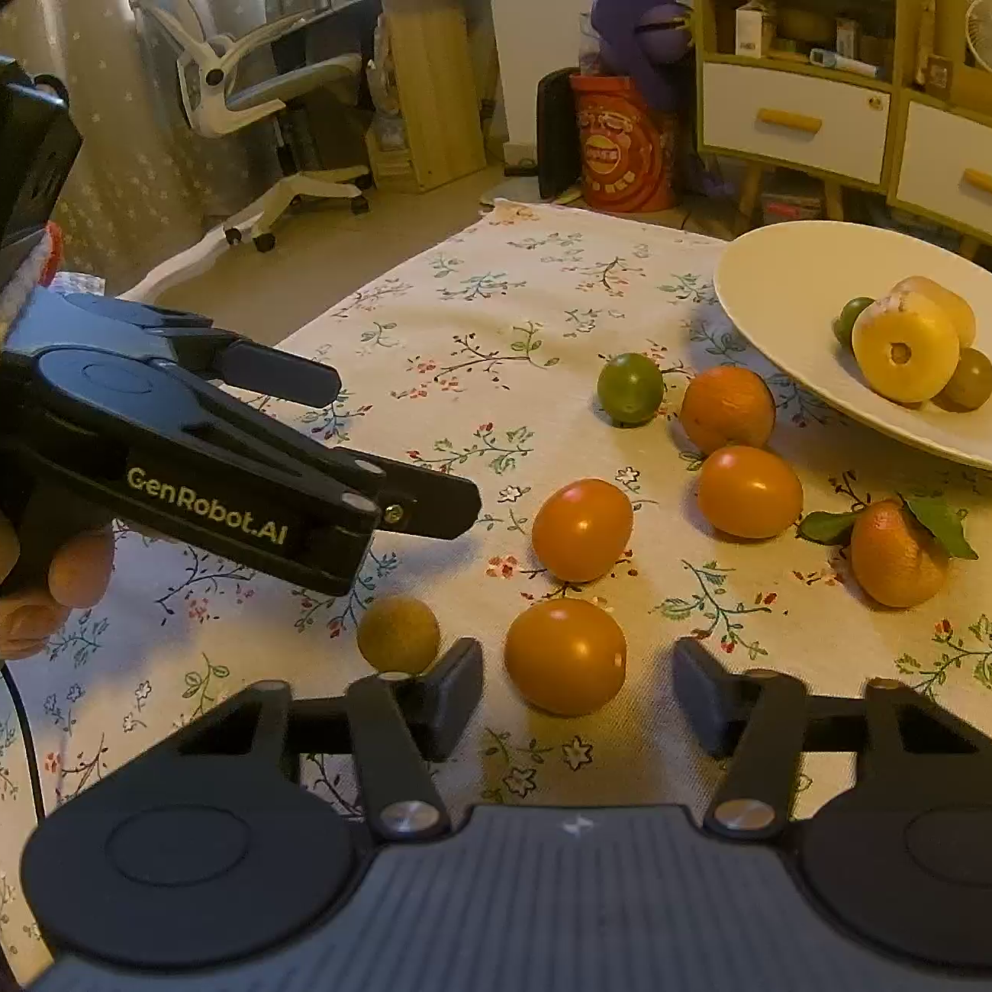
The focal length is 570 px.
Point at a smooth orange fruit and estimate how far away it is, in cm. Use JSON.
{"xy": [566, 655], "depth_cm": 15.1}
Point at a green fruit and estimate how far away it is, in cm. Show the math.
Position in the image: (631, 388)
Edges: (631, 352), (631, 427)
Apparent size = 427 − 352 = 75 px
Physical size ≈ 3.2 cm
Depth = focal length × physical size / apparent size = 570 × 3.2 / 75 = 24.3 cm
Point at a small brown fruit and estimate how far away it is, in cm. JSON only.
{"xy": [398, 636], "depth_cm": 16.3}
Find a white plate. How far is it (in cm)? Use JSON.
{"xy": [780, 260], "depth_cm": 27.1}
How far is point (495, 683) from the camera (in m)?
0.170
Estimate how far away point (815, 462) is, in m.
0.217
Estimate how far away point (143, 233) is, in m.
1.285
